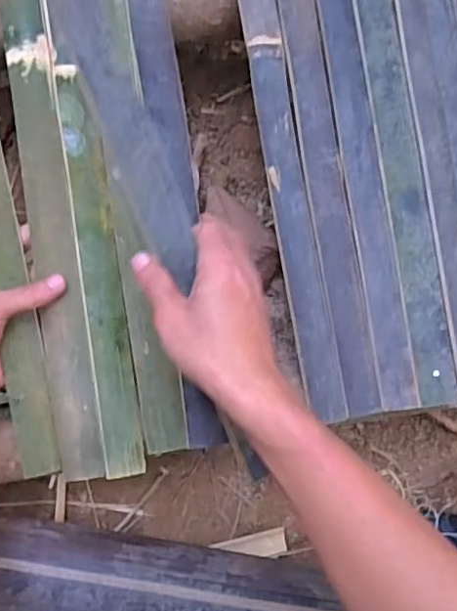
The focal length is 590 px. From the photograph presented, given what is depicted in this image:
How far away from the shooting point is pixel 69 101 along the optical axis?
0.49 metres

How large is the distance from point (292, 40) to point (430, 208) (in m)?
0.18

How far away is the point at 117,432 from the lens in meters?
0.47

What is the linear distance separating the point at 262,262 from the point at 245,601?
30.6 centimetres

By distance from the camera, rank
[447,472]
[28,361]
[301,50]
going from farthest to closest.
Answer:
[447,472] > [301,50] > [28,361]

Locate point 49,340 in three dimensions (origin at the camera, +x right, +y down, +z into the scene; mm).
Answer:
(-144, 29, 474)

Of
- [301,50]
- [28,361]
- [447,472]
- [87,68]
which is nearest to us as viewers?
[87,68]

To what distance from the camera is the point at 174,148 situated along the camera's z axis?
49.0 cm

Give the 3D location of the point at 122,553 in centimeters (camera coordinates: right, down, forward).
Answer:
(-8.6, 20.0, 46.1)

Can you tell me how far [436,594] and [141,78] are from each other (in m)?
0.43

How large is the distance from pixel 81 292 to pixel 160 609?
25.8cm

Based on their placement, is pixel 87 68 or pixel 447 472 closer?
pixel 87 68

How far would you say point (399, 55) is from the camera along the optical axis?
523 mm

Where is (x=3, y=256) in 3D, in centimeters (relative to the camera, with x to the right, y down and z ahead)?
(-17.7, -3.8, 47.1)

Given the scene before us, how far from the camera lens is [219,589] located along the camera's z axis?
451 mm

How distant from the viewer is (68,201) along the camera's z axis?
483 mm

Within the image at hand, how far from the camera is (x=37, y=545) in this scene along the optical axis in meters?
0.46

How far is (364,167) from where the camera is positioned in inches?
19.84

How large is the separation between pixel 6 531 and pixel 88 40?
368mm

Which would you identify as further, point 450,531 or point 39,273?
point 450,531

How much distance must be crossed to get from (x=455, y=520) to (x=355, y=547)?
0.958ft

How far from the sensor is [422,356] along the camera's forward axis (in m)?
0.48
